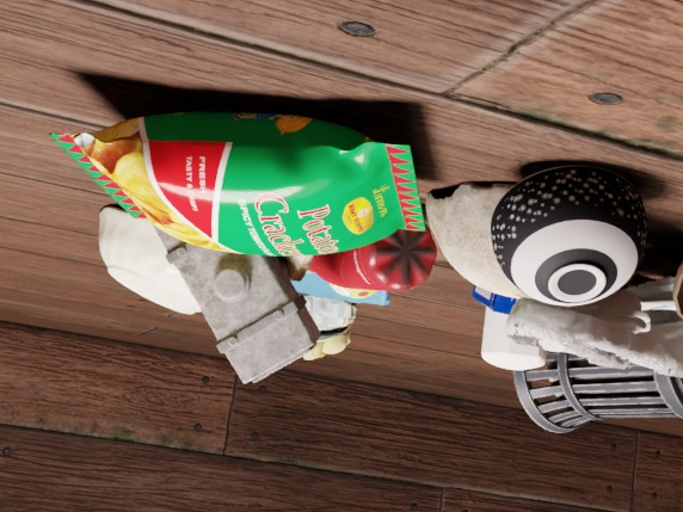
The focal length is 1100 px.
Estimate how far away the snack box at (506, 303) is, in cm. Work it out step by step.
Opposite edges: (473, 299), (671, 295)
Physical size: about 21.2 cm
Size in the image = sqrt((671 - 473)^2 + (299 - 295)^2) = 198 px
Distance = focal length * physical size / size in the image = 1100 * 21.2 / 198 = 117.8 cm
